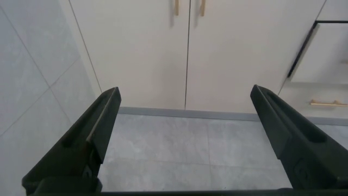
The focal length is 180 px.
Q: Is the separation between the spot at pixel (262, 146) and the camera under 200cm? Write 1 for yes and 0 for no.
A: 1
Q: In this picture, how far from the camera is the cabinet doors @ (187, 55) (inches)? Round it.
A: 28
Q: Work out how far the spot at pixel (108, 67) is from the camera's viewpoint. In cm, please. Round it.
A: 77
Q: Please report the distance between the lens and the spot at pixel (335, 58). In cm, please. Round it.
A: 68
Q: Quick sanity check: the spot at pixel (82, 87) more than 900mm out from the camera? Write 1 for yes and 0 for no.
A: 0
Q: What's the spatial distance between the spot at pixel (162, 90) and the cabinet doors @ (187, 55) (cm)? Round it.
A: 22
